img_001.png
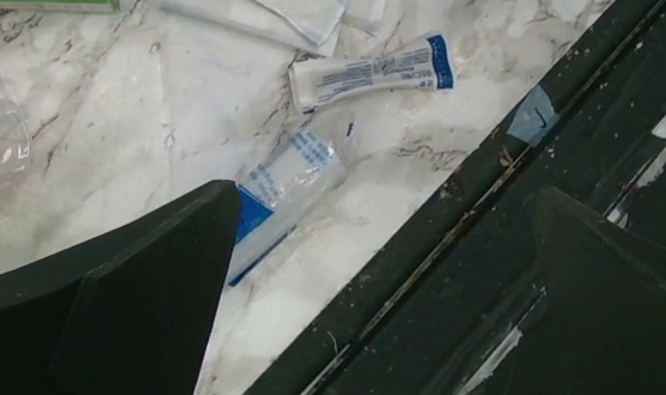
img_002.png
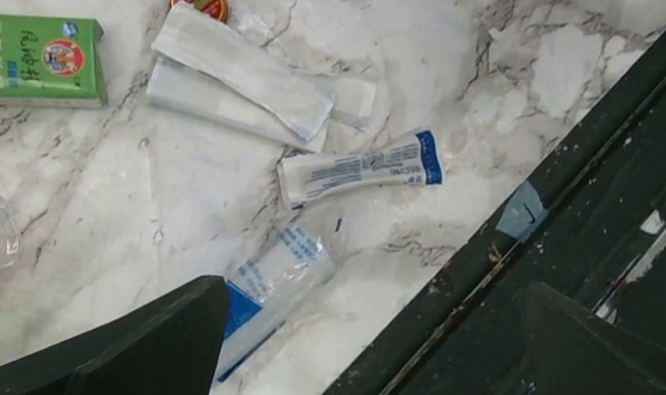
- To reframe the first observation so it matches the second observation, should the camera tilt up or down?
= up
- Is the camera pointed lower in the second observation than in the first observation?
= no
